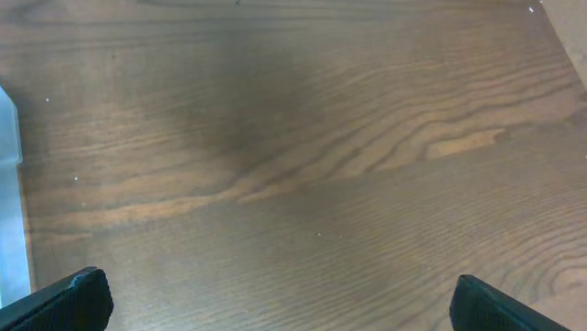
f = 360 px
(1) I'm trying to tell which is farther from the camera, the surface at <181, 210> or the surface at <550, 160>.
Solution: the surface at <550, 160>
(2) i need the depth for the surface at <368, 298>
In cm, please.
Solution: approximately 35.7 cm
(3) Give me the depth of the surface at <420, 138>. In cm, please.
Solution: approximately 42.6 cm
